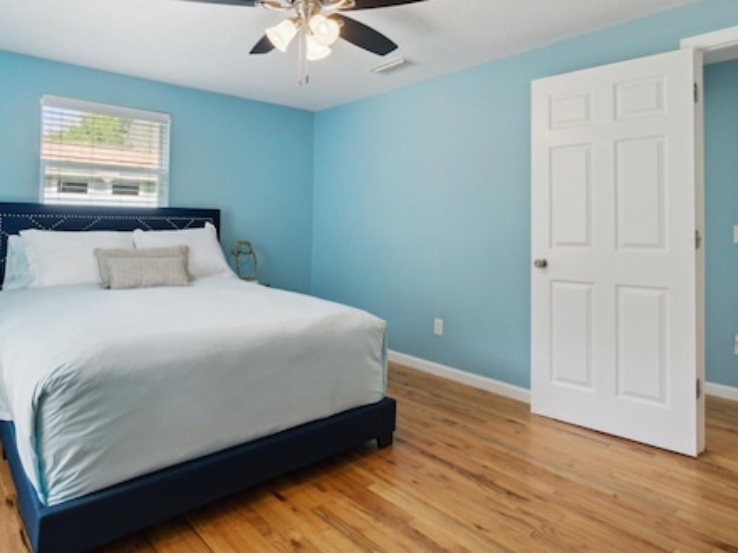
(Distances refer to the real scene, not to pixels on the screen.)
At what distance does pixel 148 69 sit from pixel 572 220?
327 cm

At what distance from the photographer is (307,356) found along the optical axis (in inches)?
86.4

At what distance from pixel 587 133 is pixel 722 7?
0.84 m

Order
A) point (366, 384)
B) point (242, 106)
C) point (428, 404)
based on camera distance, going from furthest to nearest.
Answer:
point (242, 106) → point (428, 404) → point (366, 384)

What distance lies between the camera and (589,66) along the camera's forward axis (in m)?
2.91

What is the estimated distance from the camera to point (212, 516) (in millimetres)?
1932

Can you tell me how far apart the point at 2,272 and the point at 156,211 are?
3.74 feet

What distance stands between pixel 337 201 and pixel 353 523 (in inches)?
131

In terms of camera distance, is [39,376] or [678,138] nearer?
[39,376]

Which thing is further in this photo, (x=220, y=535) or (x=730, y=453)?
(x=730, y=453)

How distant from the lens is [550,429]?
286 centimetres

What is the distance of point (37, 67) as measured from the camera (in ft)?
10.7

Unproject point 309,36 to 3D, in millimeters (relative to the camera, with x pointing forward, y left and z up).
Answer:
(2152, 282, 1134)

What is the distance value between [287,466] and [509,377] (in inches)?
73.8

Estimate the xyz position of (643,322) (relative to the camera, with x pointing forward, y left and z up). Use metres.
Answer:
(2.66, -1.48, -0.24)

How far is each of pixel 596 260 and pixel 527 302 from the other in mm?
612

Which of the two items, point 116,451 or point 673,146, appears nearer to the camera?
point 116,451

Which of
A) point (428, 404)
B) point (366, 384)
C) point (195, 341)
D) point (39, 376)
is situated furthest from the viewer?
point (428, 404)

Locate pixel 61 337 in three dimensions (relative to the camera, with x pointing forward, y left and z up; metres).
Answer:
(1.73, 1.15, -0.22)

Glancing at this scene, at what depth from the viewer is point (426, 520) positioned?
76.4 inches

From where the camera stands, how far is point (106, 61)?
3.34 meters

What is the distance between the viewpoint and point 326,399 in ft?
7.50

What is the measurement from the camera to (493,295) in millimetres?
3499
